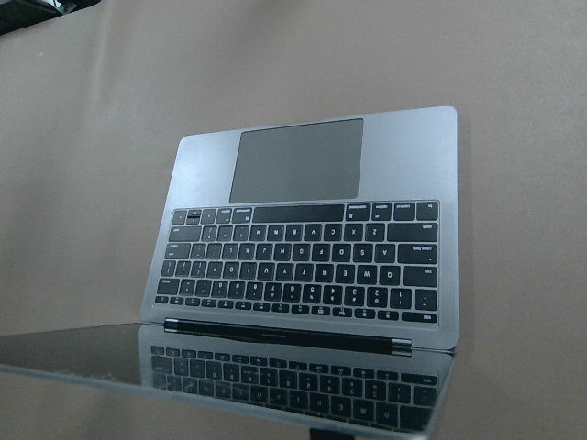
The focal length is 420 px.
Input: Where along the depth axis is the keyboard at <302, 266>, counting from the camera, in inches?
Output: 15.1 in.
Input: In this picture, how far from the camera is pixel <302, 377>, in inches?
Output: 9.3 in.
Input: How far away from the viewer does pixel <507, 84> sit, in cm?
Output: 37.7 cm.
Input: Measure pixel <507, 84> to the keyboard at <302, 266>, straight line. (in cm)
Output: 24.4 cm.
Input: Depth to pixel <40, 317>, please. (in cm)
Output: 50.0 cm.
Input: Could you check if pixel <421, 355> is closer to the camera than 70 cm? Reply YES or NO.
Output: YES.
